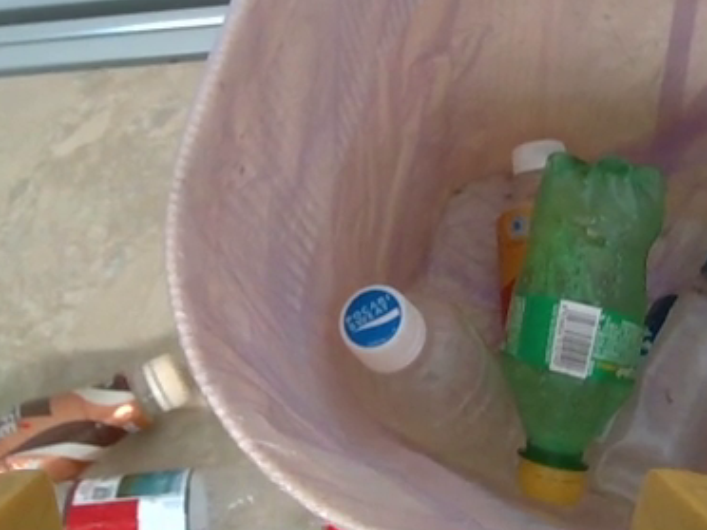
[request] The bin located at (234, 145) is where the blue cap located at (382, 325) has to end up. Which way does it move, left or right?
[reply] left
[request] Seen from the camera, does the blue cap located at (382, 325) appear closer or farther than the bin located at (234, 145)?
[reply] farther
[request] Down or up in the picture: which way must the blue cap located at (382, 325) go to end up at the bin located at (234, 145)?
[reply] up
